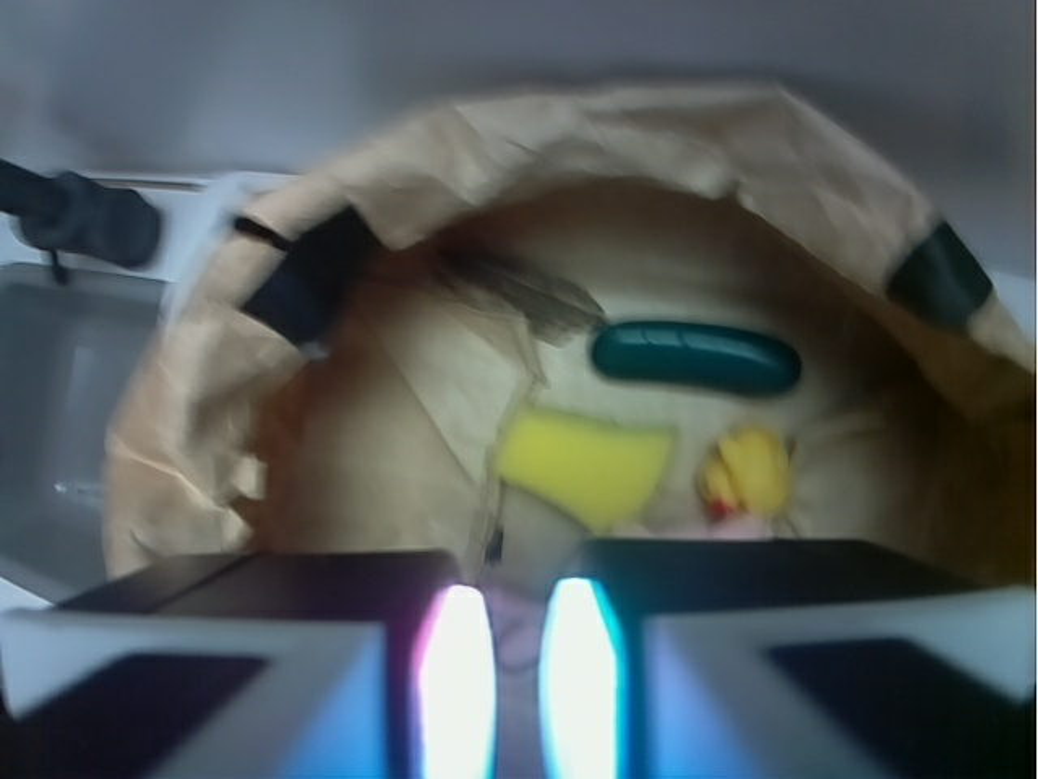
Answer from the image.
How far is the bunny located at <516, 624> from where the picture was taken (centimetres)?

21.4 centimetres

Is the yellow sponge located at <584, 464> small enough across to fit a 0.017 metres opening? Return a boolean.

false

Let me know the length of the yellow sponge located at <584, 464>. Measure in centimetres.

6.3 centimetres

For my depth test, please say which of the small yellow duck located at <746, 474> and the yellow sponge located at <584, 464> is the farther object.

the yellow sponge

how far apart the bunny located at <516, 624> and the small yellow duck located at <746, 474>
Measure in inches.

4.2 inches

